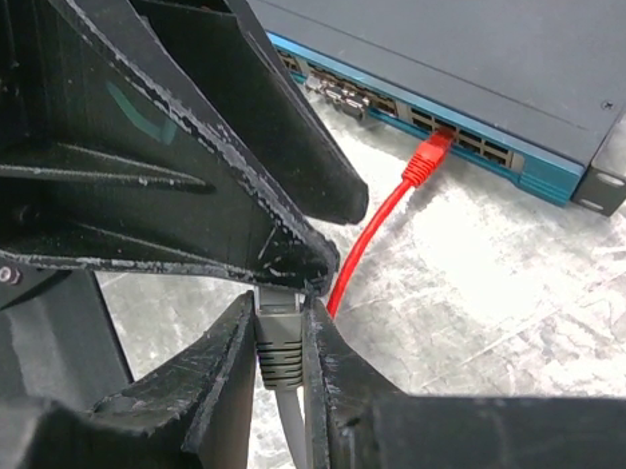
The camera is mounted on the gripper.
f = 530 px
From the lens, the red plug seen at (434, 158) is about 10.7 inches away.
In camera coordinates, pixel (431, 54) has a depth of 10.5 inches.
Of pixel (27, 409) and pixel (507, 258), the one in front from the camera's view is pixel (27, 409).
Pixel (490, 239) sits 10.8 inches from the camera.
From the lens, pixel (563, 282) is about 10.2 inches away.
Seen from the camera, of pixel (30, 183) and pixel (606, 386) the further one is pixel (606, 386).
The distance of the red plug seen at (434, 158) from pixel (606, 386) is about 5.3 inches.
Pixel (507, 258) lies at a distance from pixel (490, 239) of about 0.5 inches.
